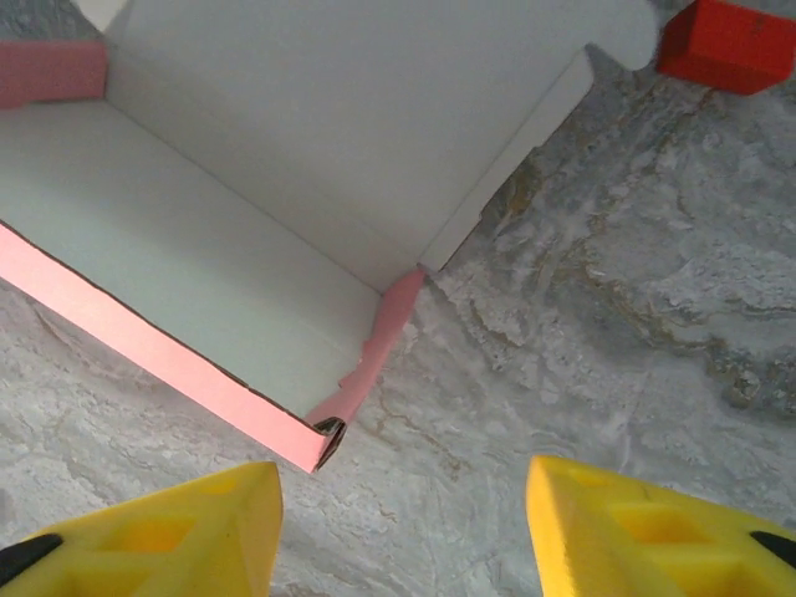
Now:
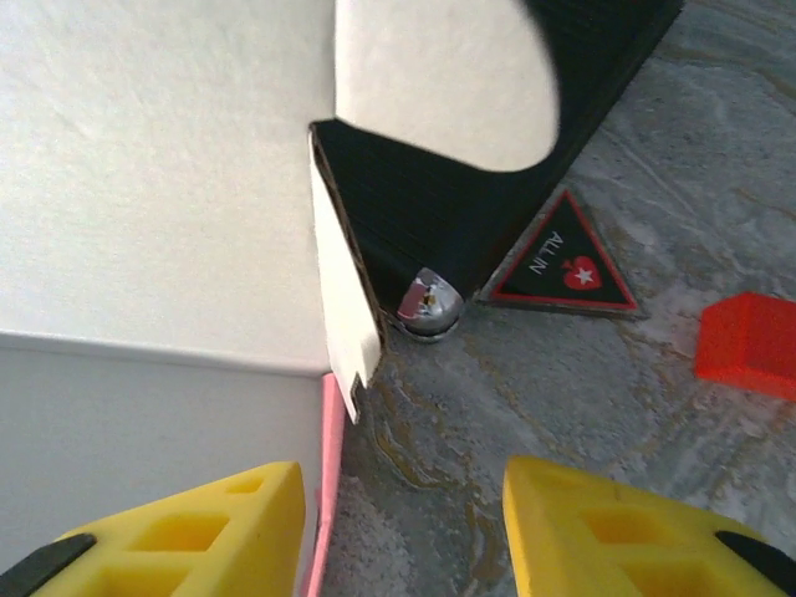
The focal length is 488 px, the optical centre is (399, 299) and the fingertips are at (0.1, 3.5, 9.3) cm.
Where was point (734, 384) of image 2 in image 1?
[681, 76]
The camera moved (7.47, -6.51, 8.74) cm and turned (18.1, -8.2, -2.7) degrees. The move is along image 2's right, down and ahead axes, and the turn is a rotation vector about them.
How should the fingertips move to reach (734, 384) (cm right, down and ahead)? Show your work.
In image 1: (681, 76)
Lens distortion: small
With the camera's turn undone = (681, 76) rotated by (-18.1, 8.2, 2.7) degrees = (760, 246)
Disparity in y = 246 − 384 = -138 px
Pixels from centre = 246 − 299 = -53 px
Depth = (focal length × move down − pixels from centre × move ahead) / disparity = (488 × (-6.51) − (-53) × 8.74) / (-138) = (-3176.88 − (-463.22)) / (-138) = -2713.66 / (-138) = 19.7 cm
Right of the camera ≈ 13.7 cm
Down from the camera ≈ 3.5 cm
Offset = (right, down, depth) − fingertips = (13.7, 3.5, 19.7) − (0.1, 3.5, 9.3) = (13.6, 0.0, 10.4) cm
Between the fingers? no
